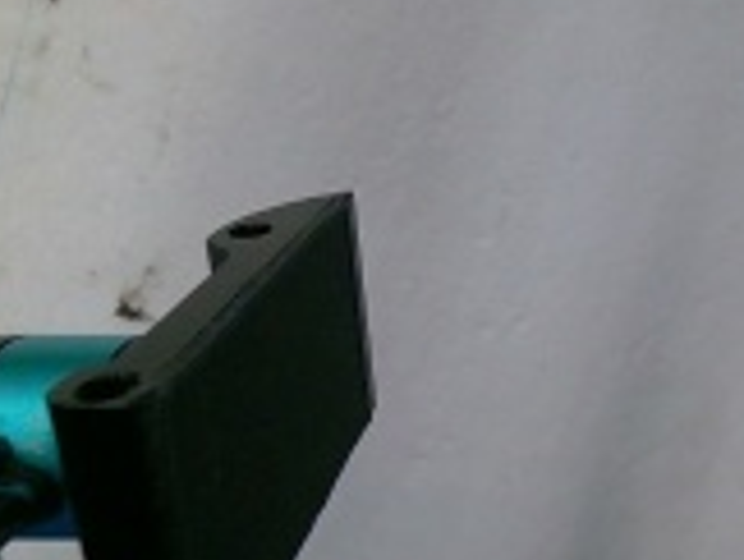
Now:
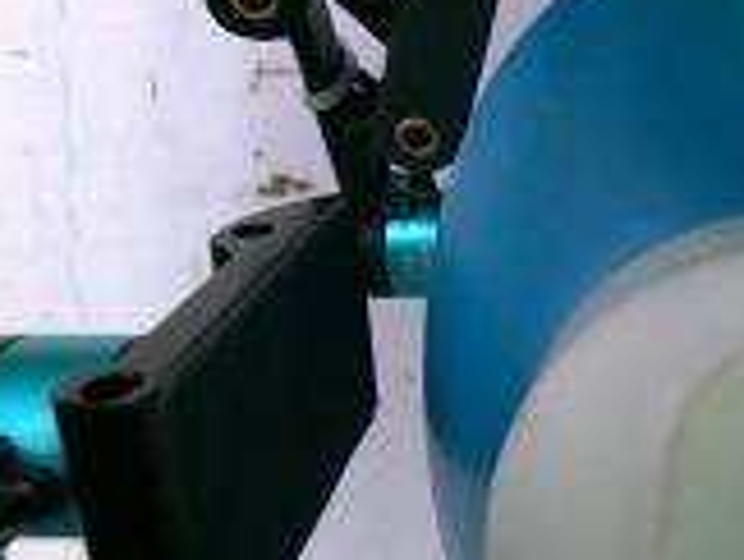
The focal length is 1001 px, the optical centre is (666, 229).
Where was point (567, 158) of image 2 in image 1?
moved
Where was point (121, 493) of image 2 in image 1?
on the gripper
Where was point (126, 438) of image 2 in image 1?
on the gripper
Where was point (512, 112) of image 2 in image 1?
moved
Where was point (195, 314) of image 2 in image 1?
on the gripper
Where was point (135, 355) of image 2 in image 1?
on the gripper
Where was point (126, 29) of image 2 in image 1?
out of view
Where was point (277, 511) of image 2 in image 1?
on the gripper
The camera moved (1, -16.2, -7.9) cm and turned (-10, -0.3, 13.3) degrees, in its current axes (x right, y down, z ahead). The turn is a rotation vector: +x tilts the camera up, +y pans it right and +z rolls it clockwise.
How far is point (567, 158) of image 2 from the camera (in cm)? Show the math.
Same point in image 1: it moved, so can't triangulate
Depth ≈ 8.6 cm
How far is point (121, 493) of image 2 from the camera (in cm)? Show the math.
Same point in image 1: it moves with the camera, so can't triangulate
Depth ≈ 8.3 cm
